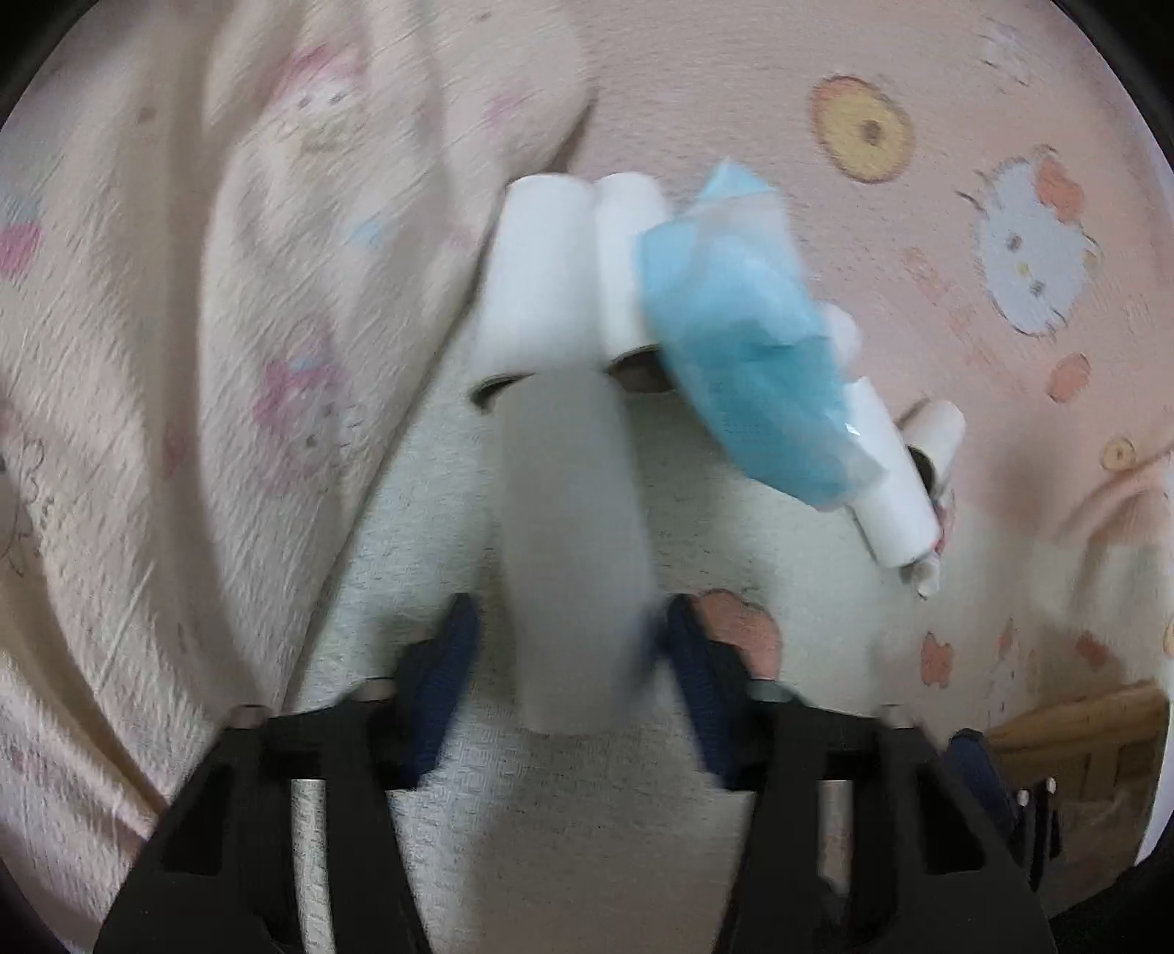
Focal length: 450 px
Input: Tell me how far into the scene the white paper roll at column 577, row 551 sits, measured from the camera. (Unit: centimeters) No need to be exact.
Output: Close to 12 centimeters.
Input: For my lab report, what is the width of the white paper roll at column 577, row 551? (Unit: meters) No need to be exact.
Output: I'd say 0.04 meters.
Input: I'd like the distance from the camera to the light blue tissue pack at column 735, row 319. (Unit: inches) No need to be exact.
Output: Maybe 4 inches.
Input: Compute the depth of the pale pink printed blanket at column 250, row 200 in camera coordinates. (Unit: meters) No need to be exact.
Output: I'd estimate 0.07 meters.
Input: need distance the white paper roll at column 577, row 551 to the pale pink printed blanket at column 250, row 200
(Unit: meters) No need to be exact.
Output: Around 0.13 meters.
